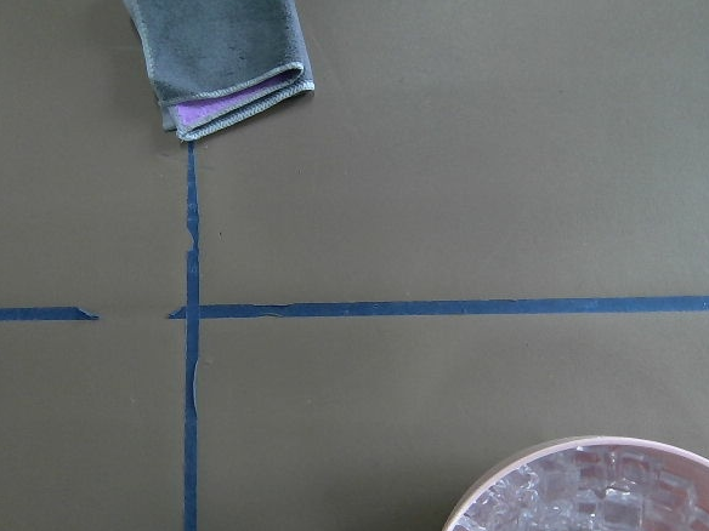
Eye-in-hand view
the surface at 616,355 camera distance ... 38 cm
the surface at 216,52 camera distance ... 42 cm
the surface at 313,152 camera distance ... 41 cm
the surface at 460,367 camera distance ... 39 cm
